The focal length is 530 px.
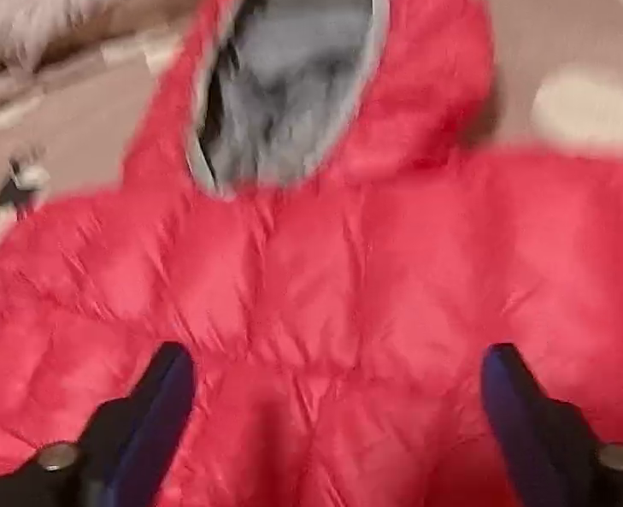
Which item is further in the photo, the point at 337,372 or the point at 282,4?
the point at 282,4

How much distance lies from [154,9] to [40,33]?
13.6 cm

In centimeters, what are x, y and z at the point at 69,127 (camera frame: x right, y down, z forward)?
(-19.4, -9.7, 38.0)

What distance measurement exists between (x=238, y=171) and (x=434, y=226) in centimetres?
10.6

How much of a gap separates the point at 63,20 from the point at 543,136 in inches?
16.78

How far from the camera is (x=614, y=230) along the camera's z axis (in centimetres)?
16.3

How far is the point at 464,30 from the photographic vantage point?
242 mm

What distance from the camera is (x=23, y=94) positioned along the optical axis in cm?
44.7

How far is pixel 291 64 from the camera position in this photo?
0.968ft

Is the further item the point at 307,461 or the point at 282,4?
the point at 282,4

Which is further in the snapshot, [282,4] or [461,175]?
[282,4]

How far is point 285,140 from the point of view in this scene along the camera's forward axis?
0.862 ft

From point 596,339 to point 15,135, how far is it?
458mm

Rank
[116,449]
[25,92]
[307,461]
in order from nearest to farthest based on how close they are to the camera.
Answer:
[116,449]
[307,461]
[25,92]

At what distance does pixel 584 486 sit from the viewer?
69 mm

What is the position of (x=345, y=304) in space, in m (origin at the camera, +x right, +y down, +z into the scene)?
(0.012, 0.018, 0.185)

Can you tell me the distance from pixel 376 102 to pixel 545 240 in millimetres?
103

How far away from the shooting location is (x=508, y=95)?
0.881 feet

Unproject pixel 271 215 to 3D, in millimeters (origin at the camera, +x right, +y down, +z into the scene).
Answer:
(-17, -16, 219)

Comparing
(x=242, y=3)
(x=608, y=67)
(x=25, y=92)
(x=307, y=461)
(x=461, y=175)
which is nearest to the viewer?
(x=307, y=461)

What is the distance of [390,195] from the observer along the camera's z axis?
212mm

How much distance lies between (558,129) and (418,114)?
0.082m

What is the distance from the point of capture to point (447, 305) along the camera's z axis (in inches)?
6.98
